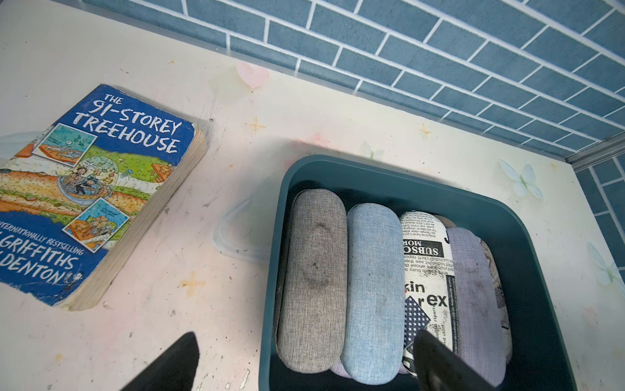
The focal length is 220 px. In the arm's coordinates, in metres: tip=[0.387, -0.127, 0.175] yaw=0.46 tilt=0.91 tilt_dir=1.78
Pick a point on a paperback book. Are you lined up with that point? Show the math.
Paperback book: at (94, 190)
Where the gripper would land if it went straight down: (270, 320)
Offset right in the image ≈ -0.171 m
Offset up in the image ≈ 0.107 m
Image right, in the arm's axes = (cos(yaw), sin(yaw)) = (cos(0.46), sin(0.46)) = (0.896, 0.444)
Image up, in the arm's axes = (-sin(yaw), cos(yaw)) = (-0.444, 0.896)
Move = offset right × image right + offset up × image up = -0.171 × (0.896, 0.444) + 0.107 × (-0.444, 0.896) = (-0.201, 0.020) m
Goal = tip + move = (0.387, -0.127) + (-0.201, 0.020) = (0.186, -0.107) m
Distance to move = √((-0.201)² + 0.020²) = 0.202 m
Lined up (within 0.02 m)? 0.202 ≥ 0.02, so no
